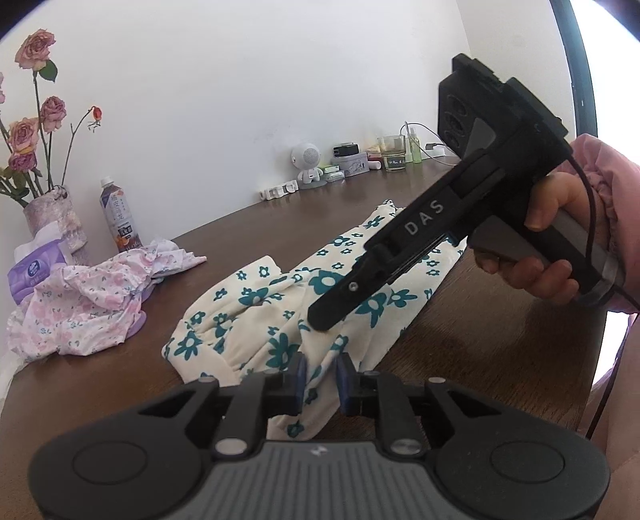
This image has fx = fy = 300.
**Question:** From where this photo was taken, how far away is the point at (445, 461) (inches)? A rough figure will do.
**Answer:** 2 inches

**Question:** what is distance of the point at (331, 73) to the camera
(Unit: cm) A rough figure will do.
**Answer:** 80 centimeters

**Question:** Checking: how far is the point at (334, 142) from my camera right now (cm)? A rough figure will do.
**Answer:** 90 centimeters

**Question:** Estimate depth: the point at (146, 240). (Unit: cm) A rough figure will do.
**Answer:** 66 centimeters

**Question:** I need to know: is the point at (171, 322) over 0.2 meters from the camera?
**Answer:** yes

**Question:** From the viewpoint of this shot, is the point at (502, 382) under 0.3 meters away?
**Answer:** yes

